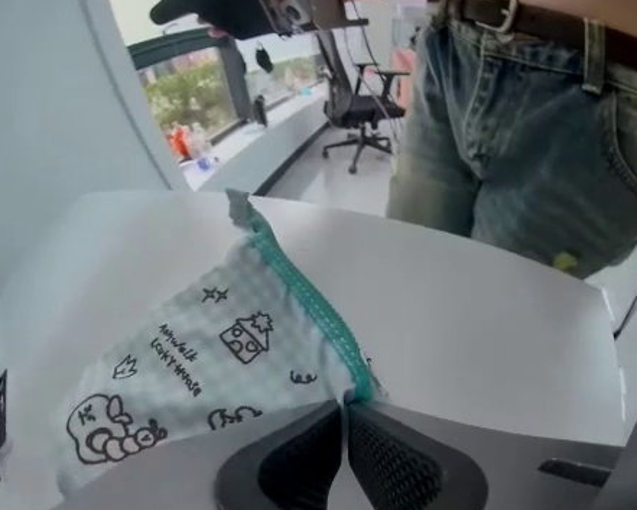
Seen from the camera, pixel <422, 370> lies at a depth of 108 mm.
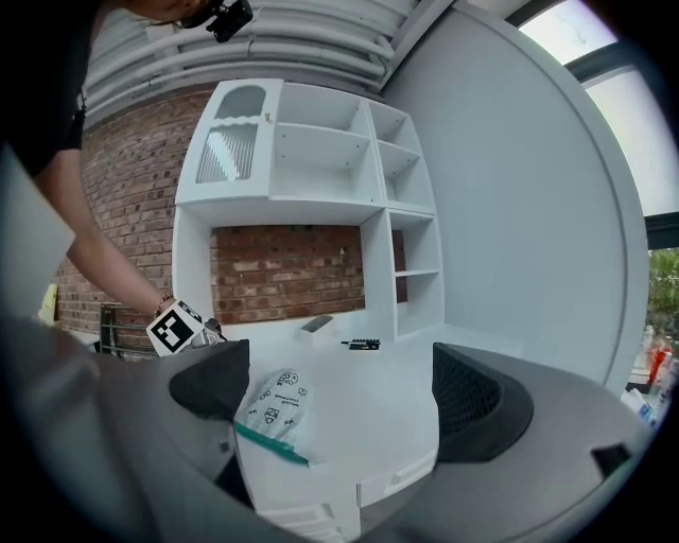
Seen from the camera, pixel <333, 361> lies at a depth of 445 mm.
